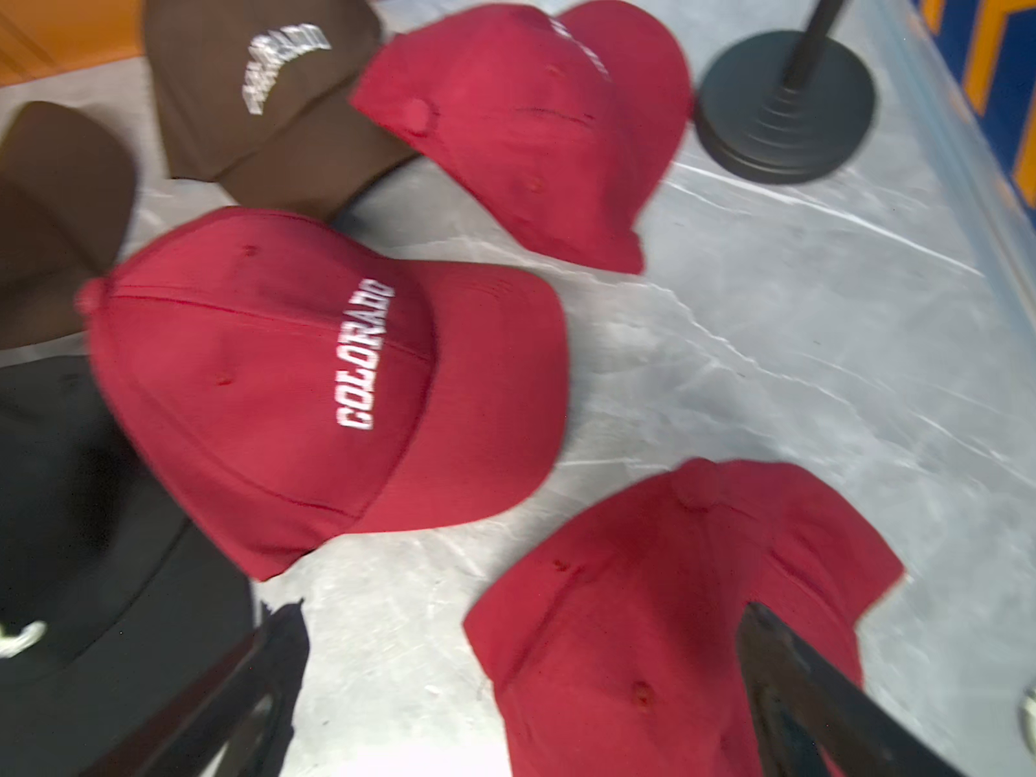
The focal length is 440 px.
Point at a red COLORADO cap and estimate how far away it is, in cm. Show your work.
Position in the image: (333, 390)
Edge pixels: (123, 427), (559, 305)
Span in the image = √((559 − 123)² + (427 − 305)²) = 453 px
Real span ≈ 22.9 cm
Distance = focal length × real span ÷ span in the image = 440 × 22.9 ÷ 453 = 22.2 cm
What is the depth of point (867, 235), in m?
0.273
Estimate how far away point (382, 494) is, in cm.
24.3
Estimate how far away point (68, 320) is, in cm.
31.1
